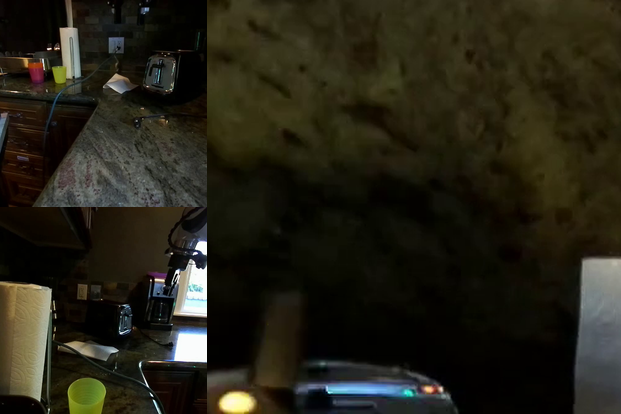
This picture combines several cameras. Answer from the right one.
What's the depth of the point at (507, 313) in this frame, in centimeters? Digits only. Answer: 48.5
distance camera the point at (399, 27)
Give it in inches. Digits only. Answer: 15.8
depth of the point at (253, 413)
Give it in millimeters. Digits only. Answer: 116
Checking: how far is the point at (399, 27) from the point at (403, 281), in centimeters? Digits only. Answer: 13.2
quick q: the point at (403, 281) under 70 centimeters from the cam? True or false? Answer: true
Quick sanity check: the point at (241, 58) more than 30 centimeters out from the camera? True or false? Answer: true
